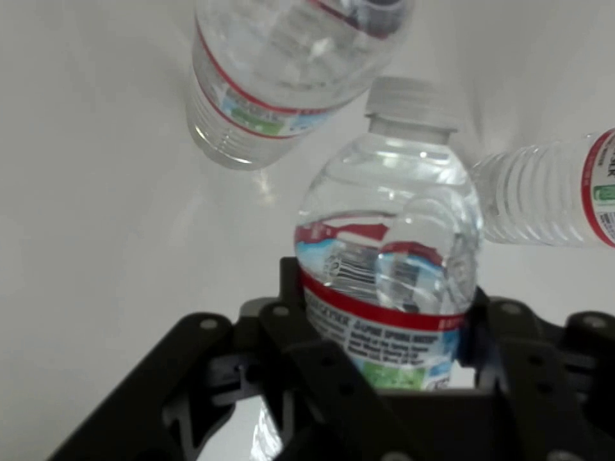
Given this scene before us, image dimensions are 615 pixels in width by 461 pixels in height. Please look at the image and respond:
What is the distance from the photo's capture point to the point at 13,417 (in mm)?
244

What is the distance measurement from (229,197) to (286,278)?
0.143 meters

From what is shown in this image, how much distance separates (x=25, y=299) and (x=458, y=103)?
0.294 metres

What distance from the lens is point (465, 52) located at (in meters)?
0.328

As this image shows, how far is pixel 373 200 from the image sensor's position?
14.3 centimetres

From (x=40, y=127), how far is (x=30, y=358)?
125mm

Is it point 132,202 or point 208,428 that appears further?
point 132,202

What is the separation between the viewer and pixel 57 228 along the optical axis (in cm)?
24.9

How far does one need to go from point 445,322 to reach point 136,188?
0.639 feet

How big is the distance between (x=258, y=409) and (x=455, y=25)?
28.4cm

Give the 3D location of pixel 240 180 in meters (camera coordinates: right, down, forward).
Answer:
(-0.041, -0.030, 0.281)

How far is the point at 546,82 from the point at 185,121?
0.854 ft

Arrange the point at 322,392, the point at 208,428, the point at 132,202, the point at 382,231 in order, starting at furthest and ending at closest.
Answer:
the point at 132,202
the point at 382,231
the point at 208,428
the point at 322,392

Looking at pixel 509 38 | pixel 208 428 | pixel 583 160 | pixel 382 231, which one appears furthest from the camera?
pixel 509 38

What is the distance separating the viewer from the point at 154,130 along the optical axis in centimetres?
26.4

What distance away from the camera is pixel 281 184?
11.40 inches

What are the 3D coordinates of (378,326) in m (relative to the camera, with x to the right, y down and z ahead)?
(0.019, 0.026, 0.128)

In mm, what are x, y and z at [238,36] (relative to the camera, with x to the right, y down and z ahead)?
(-20, -56, 134)

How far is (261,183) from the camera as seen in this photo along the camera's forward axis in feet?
0.936

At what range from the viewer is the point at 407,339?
0.418 ft

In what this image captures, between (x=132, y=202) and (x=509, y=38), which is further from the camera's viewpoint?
(x=509, y=38)

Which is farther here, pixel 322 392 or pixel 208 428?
pixel 208 428

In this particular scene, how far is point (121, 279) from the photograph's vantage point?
10.26 inches
